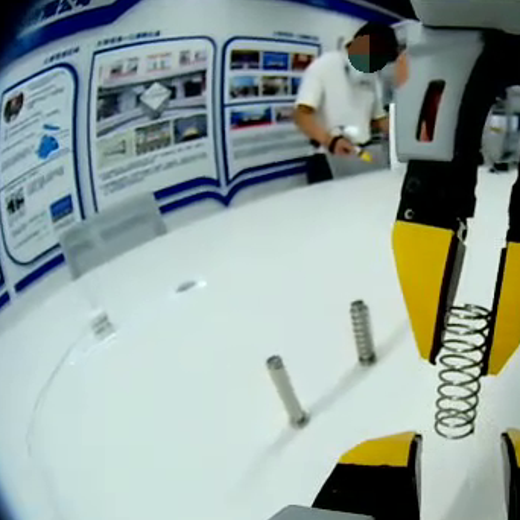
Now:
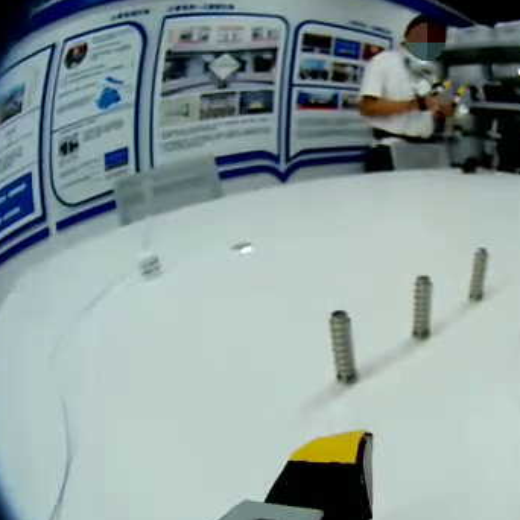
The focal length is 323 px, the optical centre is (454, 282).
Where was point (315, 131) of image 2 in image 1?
[252, 149]
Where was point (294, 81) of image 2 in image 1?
[225, 101]
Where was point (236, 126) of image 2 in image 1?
[173, 156]
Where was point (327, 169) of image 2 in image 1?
[268, 186]
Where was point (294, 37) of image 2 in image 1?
[222, 56]
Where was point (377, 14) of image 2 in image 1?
[303, 21]
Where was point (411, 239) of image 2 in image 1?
[350, 254]
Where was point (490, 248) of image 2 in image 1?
hidden
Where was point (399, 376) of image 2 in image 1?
[349, 409]
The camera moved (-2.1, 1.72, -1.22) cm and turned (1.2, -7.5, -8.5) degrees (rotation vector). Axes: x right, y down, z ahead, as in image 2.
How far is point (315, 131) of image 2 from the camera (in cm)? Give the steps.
Same point in image 1: (252, 149)
Lens distortion: too large to triangulate
Depth by eye ~ 212.1 cm
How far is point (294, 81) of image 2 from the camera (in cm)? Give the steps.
Same point in image 1: (225, 101)
Lens distortion: too large to triangulate
Depth by eye ~ 178.9 cm
